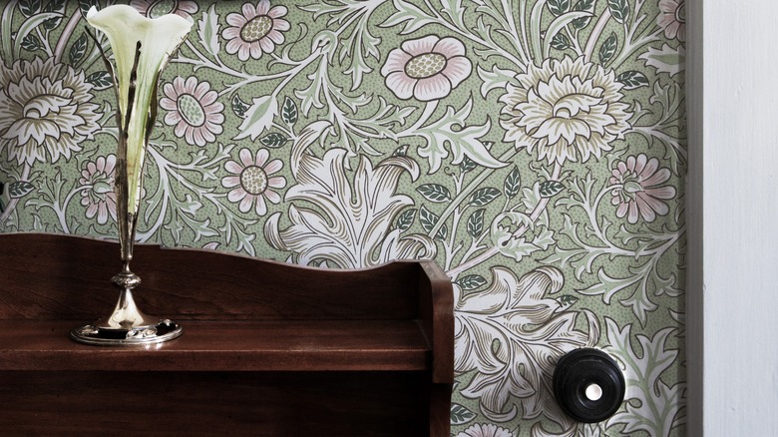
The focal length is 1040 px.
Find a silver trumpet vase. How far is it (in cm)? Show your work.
Pixel: (133, 140)
Endpoints: (124, 343), (139, 14)
Apparent span = sqrt((139 - 124)^2 + (343 - 14)^2) = 329 px
True span: about 29.4 cm
Depth = focal length * true span / apparent span = 1040 * 29.4 / 329 = 92.9 cm
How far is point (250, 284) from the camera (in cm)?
101.0
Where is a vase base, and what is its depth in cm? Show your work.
Pixel: (127, 334)
Endpoints: (70, 337), (183, 331)
Apparent span = sqrt((183 - 70)^2 + (337 - 331)^2) = 113 px
True span: about 9.9 cm
Depth = focal length * true span / apparent span = 1040 * 9.9 / 113 = 91.1 cm
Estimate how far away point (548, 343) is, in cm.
106.1
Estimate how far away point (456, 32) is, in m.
1.054
